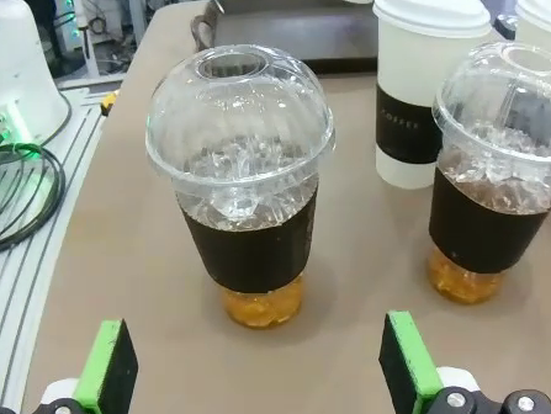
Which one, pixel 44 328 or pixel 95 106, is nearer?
pixel 44 328

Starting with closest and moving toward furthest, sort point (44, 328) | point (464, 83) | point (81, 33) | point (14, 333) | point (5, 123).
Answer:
point (464, 83) < point (44, 328) < point (14, 333) < point (5, 123) < point (81, 33)

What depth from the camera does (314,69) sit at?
21.20 inches

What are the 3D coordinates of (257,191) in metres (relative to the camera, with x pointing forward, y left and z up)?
(0.187, 0.008, 0.006)

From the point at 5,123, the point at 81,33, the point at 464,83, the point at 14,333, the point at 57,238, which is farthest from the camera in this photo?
the point at 81,33

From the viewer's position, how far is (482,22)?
271mm

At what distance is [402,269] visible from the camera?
0.32 m

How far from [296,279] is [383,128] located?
0.544 ft

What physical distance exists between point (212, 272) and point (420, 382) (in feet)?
0.55

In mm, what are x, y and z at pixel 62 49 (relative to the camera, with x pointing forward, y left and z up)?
(2658, 1461, 1043)

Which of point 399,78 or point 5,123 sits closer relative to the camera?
point 399,78

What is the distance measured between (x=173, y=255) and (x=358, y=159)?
0.641 ft

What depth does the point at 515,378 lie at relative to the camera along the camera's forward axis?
248 mm

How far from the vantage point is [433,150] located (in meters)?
0.35

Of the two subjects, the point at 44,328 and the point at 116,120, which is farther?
the point at 116,120

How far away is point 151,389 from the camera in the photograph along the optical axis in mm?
263

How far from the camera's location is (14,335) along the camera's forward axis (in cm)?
45.0

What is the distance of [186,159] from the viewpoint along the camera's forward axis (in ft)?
0.61

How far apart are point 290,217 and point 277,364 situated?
0.12 m

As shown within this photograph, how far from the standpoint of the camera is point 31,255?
0.54 meters

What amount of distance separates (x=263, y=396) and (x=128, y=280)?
0.14 m

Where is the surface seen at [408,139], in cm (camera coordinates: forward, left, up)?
(34.6, -10.7, 5.4)

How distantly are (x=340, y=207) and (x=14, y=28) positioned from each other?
1.939 feet
